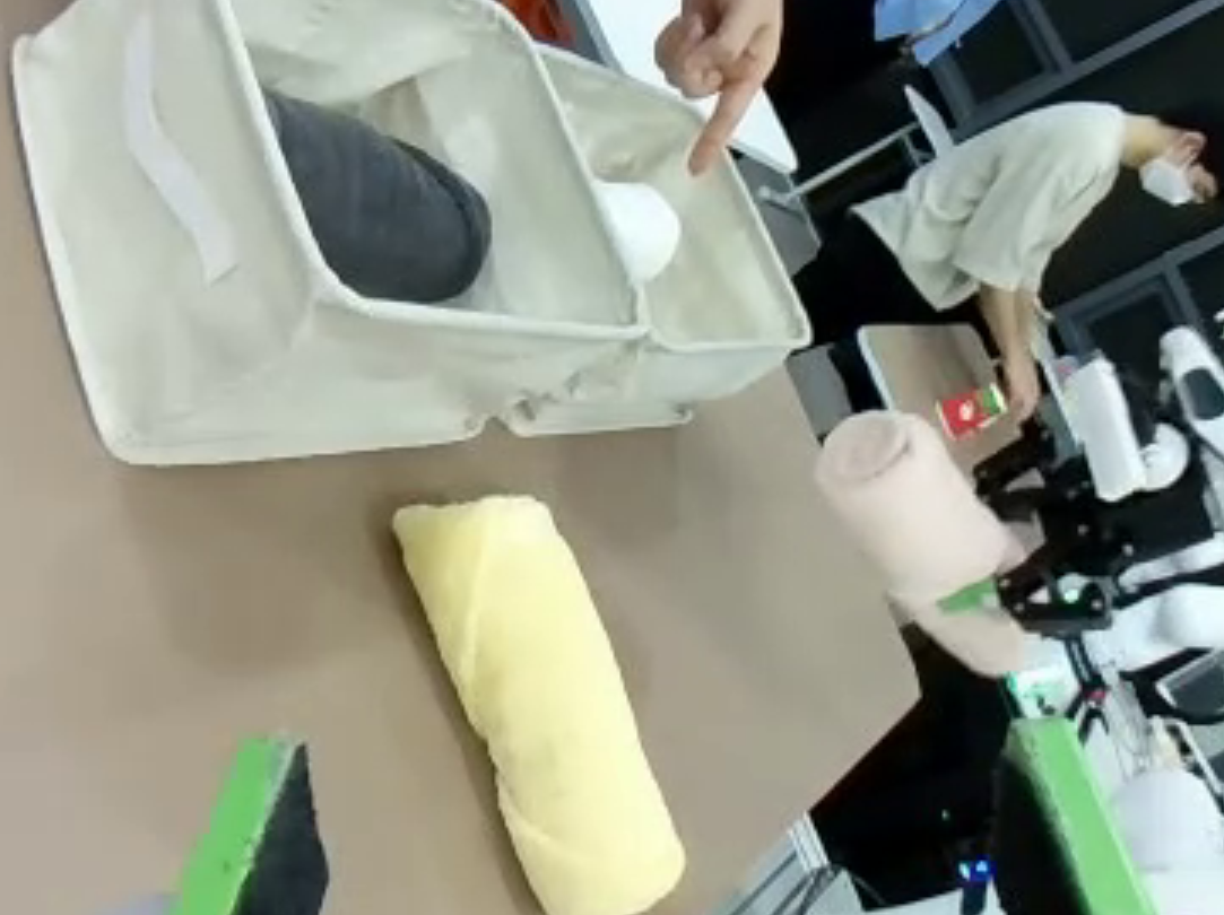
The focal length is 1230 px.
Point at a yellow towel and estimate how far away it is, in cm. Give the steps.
Position in the image: (496, 577)
Edge pixels: (476, 728), (618, 673)
Apparent span = √((618 − 476)² + (728 − 673)²) = 152 px
Physical span ≈ 7.4 cm
Distance = focal length × physical span ÷ apparent span = 1230 × 7.4 ÷ 152 = 59.9 cm
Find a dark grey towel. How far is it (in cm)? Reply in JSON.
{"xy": [398, 221], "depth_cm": 60.5}
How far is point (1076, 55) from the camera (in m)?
3.912
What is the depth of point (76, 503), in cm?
45.0
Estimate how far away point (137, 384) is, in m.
0.475
